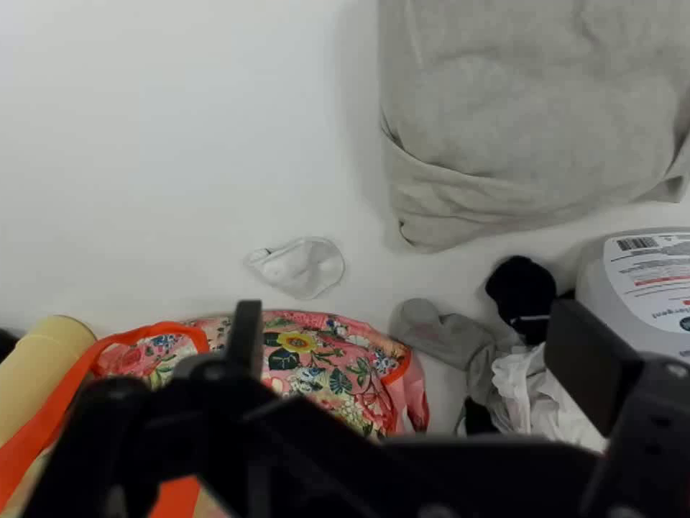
Work out how far pixel (219,265) is from the camera's viewpoint.
Approximately 62.8 cm.
How far from the camera would you say pixel (124,201) is?
Approximately 59.4 cm.
Check which of pixel (461,91) and pixel (253,167) is farther from the camera.
Pixel (253,167).
How far does the camera sit from pixel (533,398)?
Approximately 56.8 cm.
Looking at this photo, what's the depth of pixel (639,288)?
Approximately 48.4 cm.
For this image, determine the depth of pixel (183,66).
Approximately 51.2 cm.
